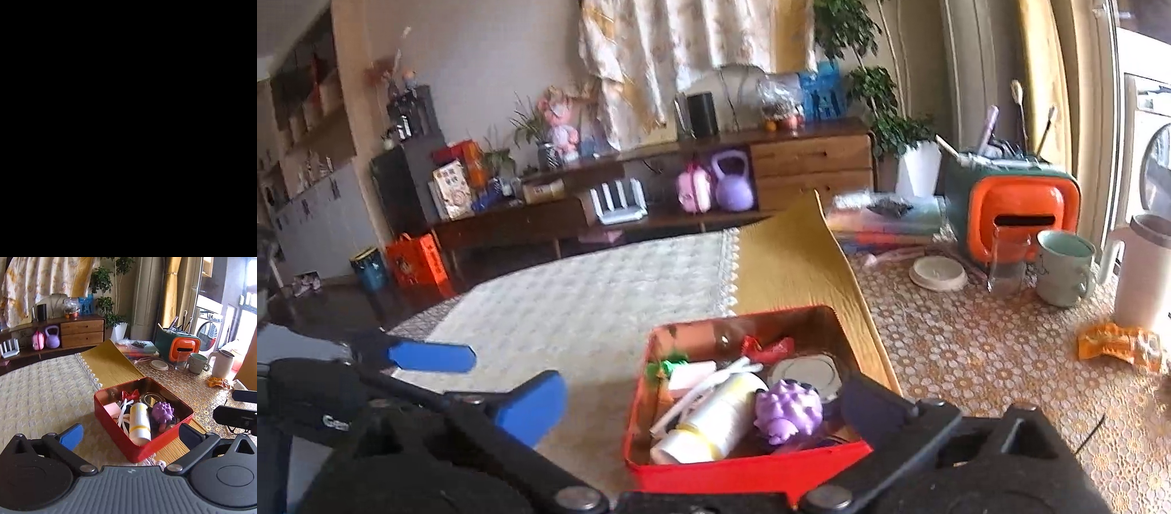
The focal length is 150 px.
the red tin at pixel x=117, y=435 range from camera (cm): 29
the spot at pixel x=212, y=339 depth value (cm): 199
the spot at pixel x=242, y=349 depth (cm): 208
the spot at pixel x=153, y=278 camera depth (cm): 140
range the red tin at pixel x=117, y=435 to the spot at pixel x=121, y=306 (cm): 182
nearest pick (the spot at pixel x=217, y=344, the spot at pixel x=121, y=306): spot at pixel x=121, y=306
the spot at pixel x=200, y=415 depth from viewpoint (cm): 41
